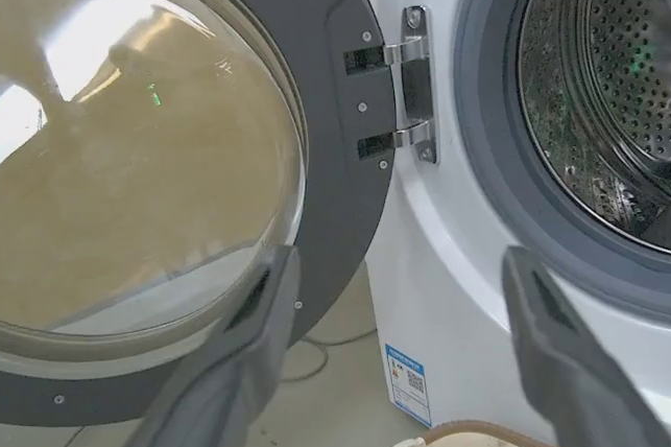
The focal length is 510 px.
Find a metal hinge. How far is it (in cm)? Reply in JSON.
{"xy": [404, 55], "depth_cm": 44.1}
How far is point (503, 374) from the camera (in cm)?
52.4
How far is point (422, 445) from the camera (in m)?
0.518
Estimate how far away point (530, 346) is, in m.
0.088
